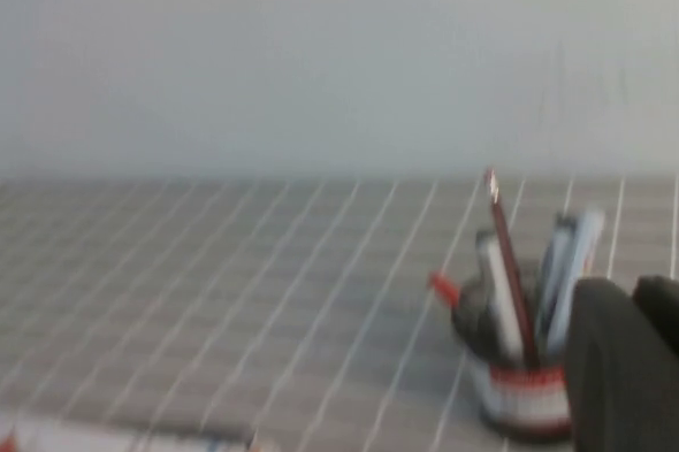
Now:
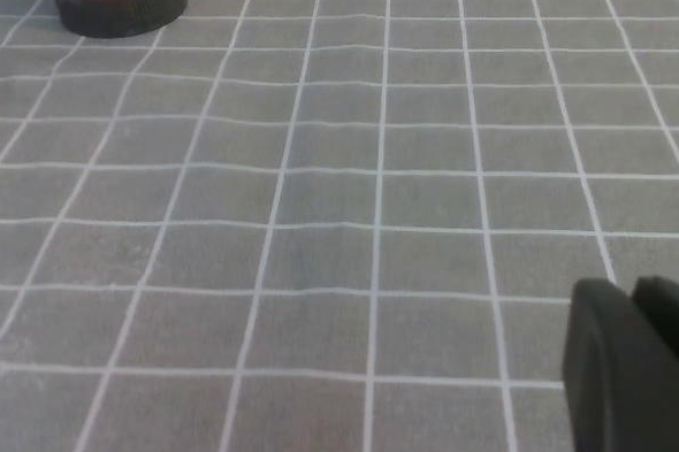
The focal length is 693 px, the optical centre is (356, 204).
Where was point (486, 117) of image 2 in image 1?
out of view
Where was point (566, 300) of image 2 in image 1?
out of view
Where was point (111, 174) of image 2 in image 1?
out of view
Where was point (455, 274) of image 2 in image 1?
out of view
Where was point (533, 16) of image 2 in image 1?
out of view
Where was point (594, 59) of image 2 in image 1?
out of view
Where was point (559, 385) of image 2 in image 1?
out of view
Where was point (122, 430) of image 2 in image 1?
out of view
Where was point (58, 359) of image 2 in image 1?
out of view
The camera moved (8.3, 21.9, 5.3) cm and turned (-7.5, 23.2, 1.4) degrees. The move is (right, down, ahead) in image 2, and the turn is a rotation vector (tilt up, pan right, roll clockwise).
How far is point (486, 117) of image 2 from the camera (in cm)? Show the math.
Same point in image 1: out of view, so can't triangulate
Depth by eye ≈ 37.5 cm
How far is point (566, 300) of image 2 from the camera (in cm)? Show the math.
Same point in image 1: out of view, so can't triangulate
Depth by eye ≈ 28.0 cm
